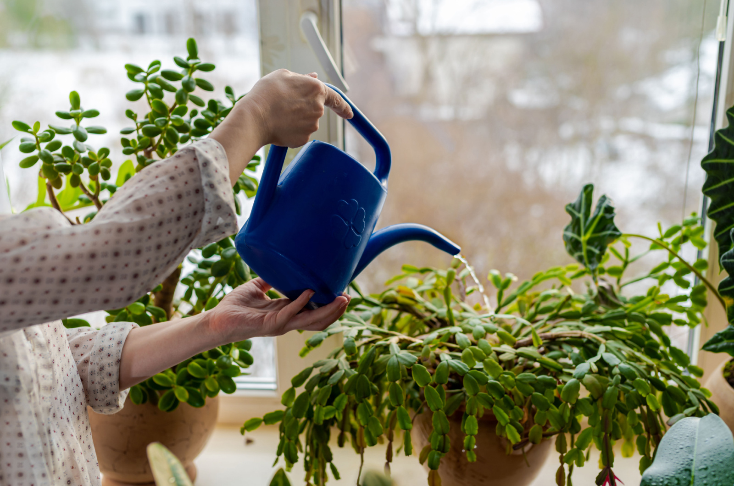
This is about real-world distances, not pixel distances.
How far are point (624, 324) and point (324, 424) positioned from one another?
0.56m

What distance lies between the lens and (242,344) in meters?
0.82

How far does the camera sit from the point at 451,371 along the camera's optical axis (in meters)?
0.76

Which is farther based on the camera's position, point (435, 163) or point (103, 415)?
point (435, 163)

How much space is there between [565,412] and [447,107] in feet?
2.15

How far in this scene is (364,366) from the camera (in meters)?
0.72

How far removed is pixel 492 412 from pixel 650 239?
0.44m

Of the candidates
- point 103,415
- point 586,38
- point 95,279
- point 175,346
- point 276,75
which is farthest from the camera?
point 586,38

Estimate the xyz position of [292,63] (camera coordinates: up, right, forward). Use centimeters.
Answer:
(37, -15, 99)

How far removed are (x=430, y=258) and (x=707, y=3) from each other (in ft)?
2.46

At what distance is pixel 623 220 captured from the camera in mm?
1091

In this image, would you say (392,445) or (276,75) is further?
(392,445)

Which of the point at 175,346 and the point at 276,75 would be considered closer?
the point at 276,75

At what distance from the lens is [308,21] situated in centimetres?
92

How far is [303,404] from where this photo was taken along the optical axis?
0.71 m

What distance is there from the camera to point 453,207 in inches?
43.2

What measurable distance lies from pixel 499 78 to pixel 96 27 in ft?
2.83

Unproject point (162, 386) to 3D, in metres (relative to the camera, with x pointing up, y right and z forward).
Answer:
(-0.23, -0.33, 0.79)

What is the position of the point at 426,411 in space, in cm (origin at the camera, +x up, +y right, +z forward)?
(-28, 10, 82)

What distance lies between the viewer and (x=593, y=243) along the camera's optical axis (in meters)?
0.89

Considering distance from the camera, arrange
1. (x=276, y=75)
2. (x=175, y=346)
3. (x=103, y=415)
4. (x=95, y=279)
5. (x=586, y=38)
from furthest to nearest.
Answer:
1. (x=586, y=38)
2. (x=103, y=415)
3. (x=175, y=346)
4. (x=276, y=75)
5. (x=95, y=279)

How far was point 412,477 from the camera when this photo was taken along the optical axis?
95 cm

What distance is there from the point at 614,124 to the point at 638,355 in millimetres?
521
